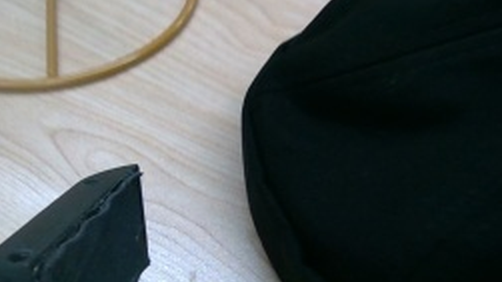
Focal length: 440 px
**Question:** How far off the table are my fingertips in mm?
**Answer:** 66

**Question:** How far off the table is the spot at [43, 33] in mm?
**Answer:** 0

